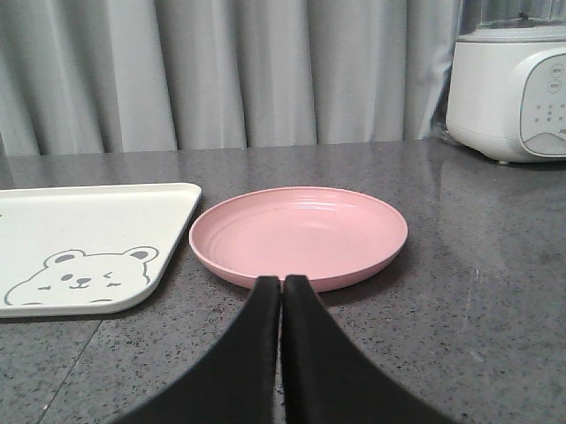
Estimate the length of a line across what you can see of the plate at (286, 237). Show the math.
True size: about 18.9 cm
Edges: (189, 233), (403, 242)
Size in the image = sqrt((403 - 189)^2 + (242 - 233)^2) = 214 px
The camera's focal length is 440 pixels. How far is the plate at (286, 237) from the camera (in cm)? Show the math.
Depth = focal length * true size / size in the image = 440 * 18.9 / 214 = 38.9 cm
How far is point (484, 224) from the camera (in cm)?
45.6
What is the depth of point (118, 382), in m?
0.273
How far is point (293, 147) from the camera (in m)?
0.796
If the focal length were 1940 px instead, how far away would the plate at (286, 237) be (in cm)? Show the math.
Depth = focal length * true size / size in the image = 1940 * 18.9 / 214 = 171.3 cm
